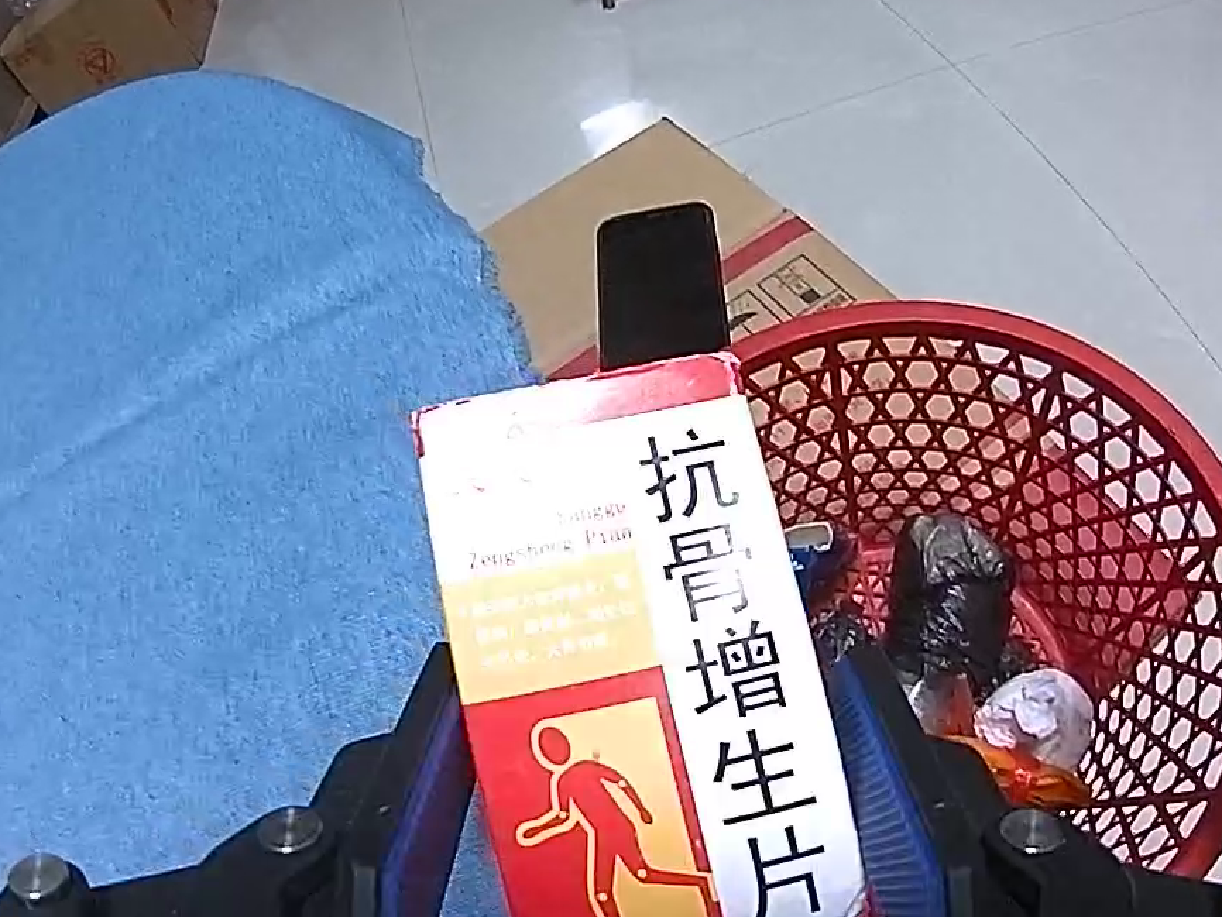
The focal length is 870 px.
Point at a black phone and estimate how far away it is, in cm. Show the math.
Location: (662, 301)
Endpoints: (597, 292), (721, 276)
Size in the image = √((721 − 597)² + (292 − 276)²) = 125 px
True size ≈ 7.1 cm
Distance from the camera = focal length × true size ÷ size in the image = 870 × 7.1 ÷ 125 = 49.4 cm
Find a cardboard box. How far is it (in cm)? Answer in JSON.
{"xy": [129, 14], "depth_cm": 162.7}
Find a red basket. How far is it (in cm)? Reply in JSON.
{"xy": [889, 415], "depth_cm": 33.0}
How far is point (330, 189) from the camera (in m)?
0.343
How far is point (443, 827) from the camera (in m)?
0.089
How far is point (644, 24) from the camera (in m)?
1.383
